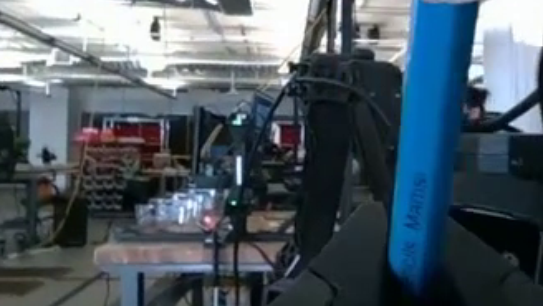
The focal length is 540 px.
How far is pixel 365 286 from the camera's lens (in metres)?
0.068

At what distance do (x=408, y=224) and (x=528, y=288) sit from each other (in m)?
0.018

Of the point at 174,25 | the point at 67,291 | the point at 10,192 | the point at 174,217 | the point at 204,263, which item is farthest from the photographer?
the point at 10,192

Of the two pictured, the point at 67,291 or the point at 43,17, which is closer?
the point at 67,291

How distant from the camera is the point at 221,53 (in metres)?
5.375

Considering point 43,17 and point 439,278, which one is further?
point 43,17

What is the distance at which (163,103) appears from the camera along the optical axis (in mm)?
5688

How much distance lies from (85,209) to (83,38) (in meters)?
1.672

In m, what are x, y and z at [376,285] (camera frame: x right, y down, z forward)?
(0.014, 0.017, 0.069)

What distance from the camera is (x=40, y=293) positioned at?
406.2cm

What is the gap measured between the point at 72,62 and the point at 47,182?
1232 mm

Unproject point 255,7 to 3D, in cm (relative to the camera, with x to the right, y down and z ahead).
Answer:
(-13.4, -137.6, 509.9)

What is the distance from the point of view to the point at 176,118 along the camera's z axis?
5.424m

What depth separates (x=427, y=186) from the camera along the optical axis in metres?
0.069

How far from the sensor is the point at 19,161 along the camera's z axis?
5.502 metres

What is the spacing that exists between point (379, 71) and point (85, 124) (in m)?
5.623

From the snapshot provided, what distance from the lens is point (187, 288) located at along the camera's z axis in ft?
8.547
